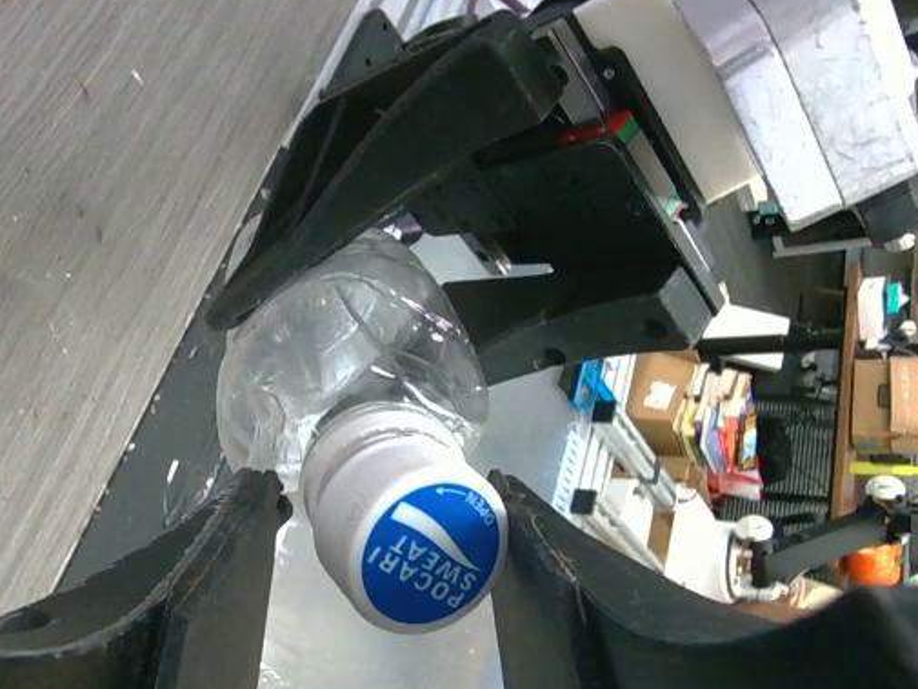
### Forward distance along the approach axis, fingertips to the bottle?
1.6 cm

### how far is the small round white plastic cap @ x=406, y=520 away from the gripper tips
3.9 cm

### Sideways, where's the bottle compared to the fingertips?
0.5 cm to the left

